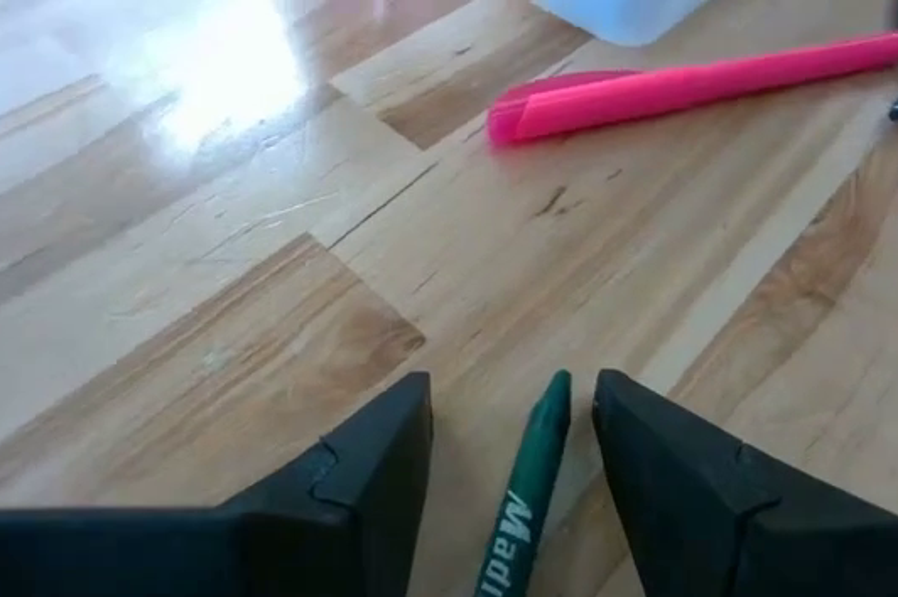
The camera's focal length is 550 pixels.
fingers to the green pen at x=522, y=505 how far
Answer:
~29 mm
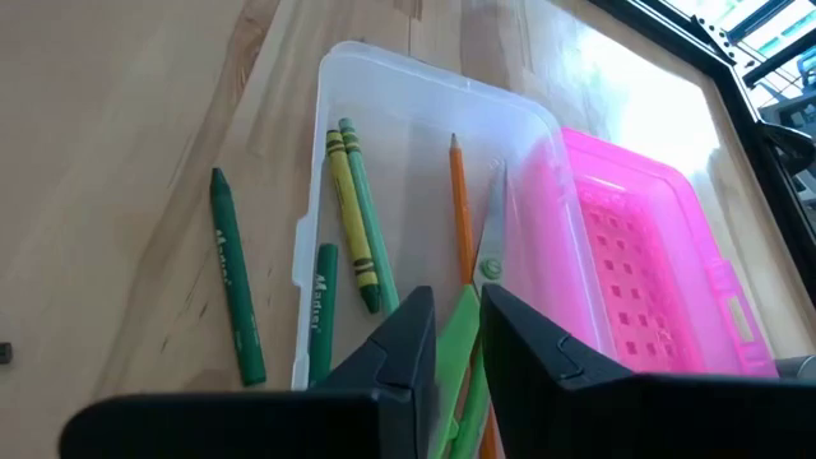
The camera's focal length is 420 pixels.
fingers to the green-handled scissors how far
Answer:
~115 mm
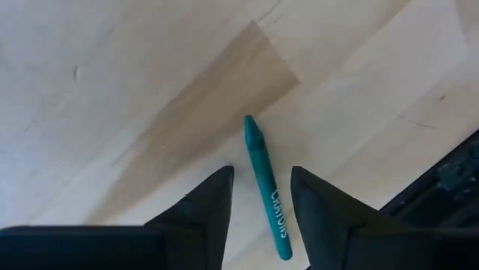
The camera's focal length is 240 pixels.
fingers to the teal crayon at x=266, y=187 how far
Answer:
~4 mm
